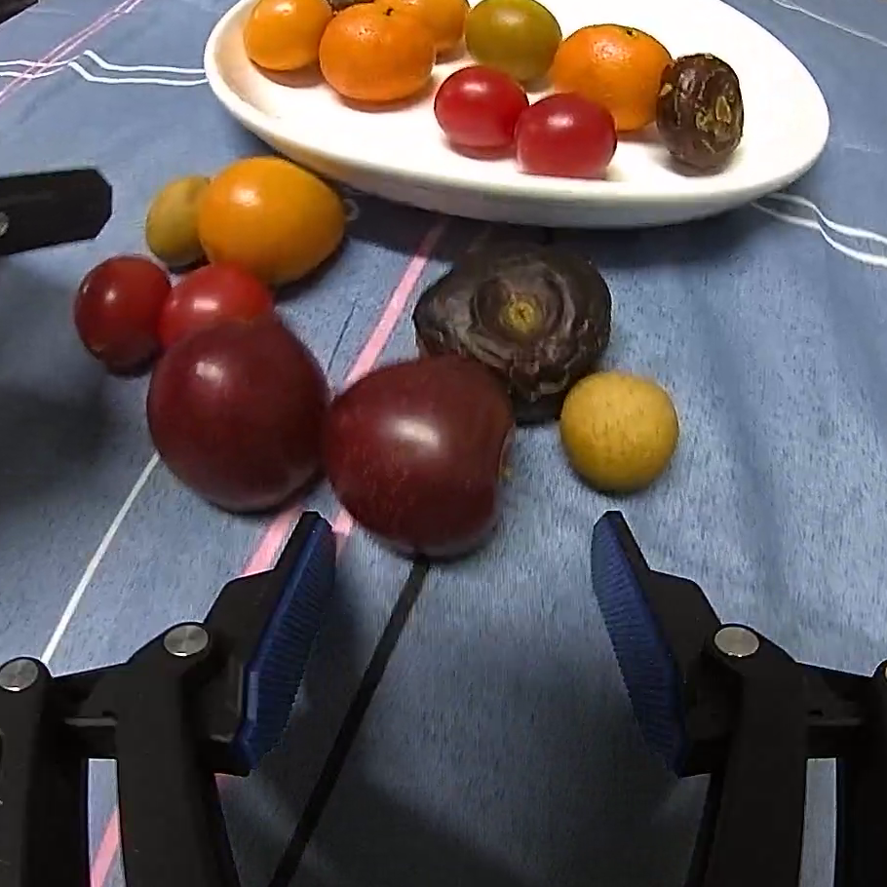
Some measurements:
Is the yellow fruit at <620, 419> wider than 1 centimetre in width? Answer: Yep.
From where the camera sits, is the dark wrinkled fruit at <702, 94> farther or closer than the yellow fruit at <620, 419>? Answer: Farther.
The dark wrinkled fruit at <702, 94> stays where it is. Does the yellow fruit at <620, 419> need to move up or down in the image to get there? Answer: Up.
